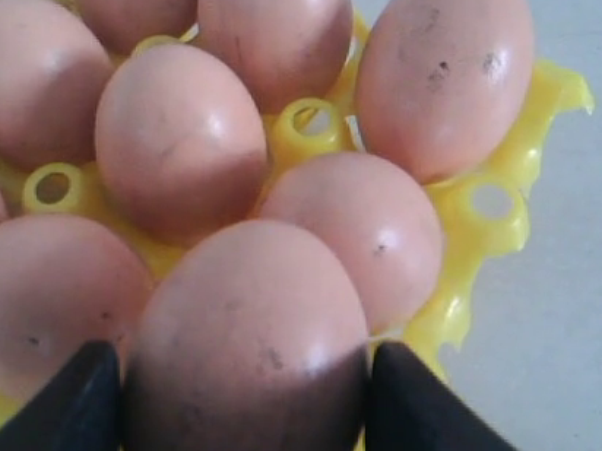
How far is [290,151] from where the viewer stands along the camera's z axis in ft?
0.60

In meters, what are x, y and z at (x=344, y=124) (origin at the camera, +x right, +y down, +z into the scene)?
(0.011, -0.026, 0.189)

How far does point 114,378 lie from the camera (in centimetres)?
10.8

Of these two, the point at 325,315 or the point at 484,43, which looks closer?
the point at 325,315

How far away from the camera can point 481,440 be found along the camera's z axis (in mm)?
88

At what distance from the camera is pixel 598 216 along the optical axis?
0.735 feet

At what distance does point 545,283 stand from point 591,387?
3.0 cm

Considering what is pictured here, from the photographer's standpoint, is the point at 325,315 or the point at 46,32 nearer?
the point at 325,315

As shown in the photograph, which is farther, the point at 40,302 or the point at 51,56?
the point at 51,56

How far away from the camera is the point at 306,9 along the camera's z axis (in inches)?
7.15

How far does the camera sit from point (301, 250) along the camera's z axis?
11.3 cm

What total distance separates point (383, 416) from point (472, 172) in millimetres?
95

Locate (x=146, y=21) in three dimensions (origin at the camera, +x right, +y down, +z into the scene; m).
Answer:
(-0.044, -0.059, 0.203)

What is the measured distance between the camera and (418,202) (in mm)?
155

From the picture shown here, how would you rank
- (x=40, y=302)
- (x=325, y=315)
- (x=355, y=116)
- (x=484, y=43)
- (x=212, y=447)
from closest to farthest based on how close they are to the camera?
1. (x=212, y=447)
2. (x=325, y=315)
3. (x=40, y=302)
4. (x=484, y=43)
5. (x=355, y=116)

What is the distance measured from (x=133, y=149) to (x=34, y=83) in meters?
0.04

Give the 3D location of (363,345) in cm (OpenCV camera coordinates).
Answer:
(1.0, 1.9, 11.4)

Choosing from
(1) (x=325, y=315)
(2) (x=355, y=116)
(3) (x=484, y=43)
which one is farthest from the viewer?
(2) (x=355, y=116)

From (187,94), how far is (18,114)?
4.8 cm

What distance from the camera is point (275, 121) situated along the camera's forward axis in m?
0.19

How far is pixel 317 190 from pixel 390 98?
0.04 metres

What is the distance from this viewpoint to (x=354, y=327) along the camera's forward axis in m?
0.11
